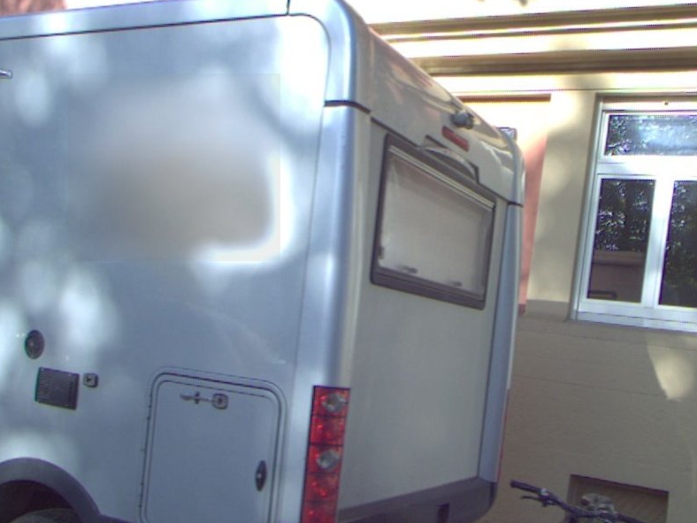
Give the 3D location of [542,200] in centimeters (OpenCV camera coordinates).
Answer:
(156, -46, 713)

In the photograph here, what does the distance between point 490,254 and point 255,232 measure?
5.76ft

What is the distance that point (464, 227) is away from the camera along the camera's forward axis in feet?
14.3

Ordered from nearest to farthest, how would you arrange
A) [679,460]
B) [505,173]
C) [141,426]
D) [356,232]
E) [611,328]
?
[356,232]
[141,426]
[505,173]
[679,460]
[611,328]

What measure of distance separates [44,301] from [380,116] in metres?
1.66

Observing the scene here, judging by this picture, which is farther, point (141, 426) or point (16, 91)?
point (16, 91)

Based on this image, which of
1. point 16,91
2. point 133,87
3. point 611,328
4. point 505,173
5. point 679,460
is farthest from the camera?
point 611,328

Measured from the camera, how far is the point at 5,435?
3850mm

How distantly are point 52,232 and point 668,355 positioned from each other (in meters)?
4.54

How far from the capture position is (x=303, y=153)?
10.8 ft

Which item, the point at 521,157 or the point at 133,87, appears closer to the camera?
the point at 133,87

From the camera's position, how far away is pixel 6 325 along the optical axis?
12.9ft

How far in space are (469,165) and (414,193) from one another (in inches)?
18.9

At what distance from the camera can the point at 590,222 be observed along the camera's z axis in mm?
7054

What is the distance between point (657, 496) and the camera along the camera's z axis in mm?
6476

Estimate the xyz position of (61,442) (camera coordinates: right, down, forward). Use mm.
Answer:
(-1221, 740, 3657)

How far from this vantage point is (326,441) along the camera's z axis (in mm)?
3095

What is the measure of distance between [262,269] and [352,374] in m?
0.51

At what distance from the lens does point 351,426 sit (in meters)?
3.18

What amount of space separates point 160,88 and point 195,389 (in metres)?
1.19

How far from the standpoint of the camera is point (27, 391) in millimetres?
3826

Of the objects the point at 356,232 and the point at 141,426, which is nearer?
the point at 356,232

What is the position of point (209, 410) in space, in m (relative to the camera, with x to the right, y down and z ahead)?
(-0.54, 0.55, 3.31)
